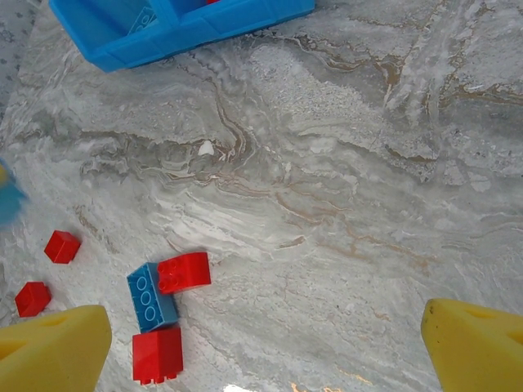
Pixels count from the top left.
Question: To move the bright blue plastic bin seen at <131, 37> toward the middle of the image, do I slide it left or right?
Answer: Right

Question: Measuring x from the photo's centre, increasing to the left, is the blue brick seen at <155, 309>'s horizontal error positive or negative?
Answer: Positive

